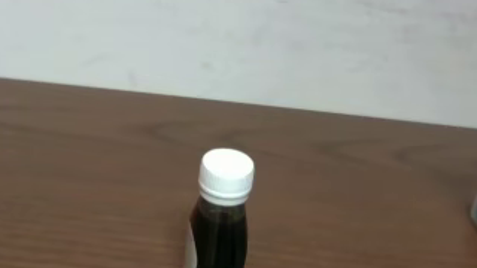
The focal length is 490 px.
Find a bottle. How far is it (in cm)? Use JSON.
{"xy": [216, 241], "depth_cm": 27.6}
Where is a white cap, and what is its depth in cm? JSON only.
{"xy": [225, 176], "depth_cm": 25.9}
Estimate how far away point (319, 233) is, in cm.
41.5
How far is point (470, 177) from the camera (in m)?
0.540
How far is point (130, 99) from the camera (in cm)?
59.1
